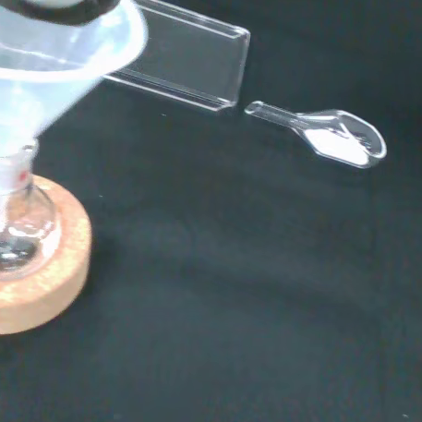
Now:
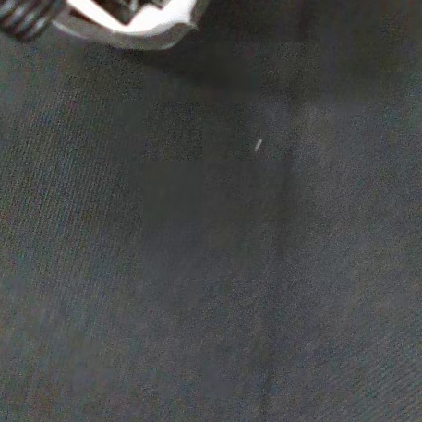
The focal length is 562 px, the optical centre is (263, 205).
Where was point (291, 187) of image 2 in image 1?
[379, 238]
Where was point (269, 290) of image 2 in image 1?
[377, 266]
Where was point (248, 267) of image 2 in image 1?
[370, 259]
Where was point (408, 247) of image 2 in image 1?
[414, 258]
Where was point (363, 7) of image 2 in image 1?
[394, 182]
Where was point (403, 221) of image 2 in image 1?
[412, 251]
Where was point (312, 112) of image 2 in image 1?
[383, 215]
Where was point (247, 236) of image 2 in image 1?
[369, 250]
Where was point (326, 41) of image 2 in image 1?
[384, 193]
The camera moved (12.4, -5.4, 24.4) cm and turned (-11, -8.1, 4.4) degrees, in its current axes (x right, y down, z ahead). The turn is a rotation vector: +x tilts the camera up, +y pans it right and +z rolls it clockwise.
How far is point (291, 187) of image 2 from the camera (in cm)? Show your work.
In image 1: (379, 238)
Lens distortion: small
With the camera's turn undone = (379, 238) rotated by (11, 8.1, -4.4) degrees = (465, 116)
Shift in x = 465 − 291 = 174 px
Pixels from centre = 465 − 263 = 202 px
Depth = (focal length × move right − pixels from centre × move ahead) / shift = (562 × 12.4 − 202 × 24.4) / 174 = (6968.8 − 4928.8) / 174 = 2040 / 174 = 11.7 cm
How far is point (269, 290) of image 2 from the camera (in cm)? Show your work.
In image 1: (377, 266)
Lens distortion: small
With the camera's turn undone = (377, 266) rotated by (11, 8.1, -4.4) degrees = (463, 146)
Shift in x = 463 − 269 = 194 px
Pixels from centre = 463 − 263 = 200 px
Depth = (focal length × move right − pixels from centre × move ahead) / shift = (562 × 12.4 − 200 × 24.4) / 194 = (6968.8 − 4880) / 194 = 2088.8 / 194 = 10.8 cm
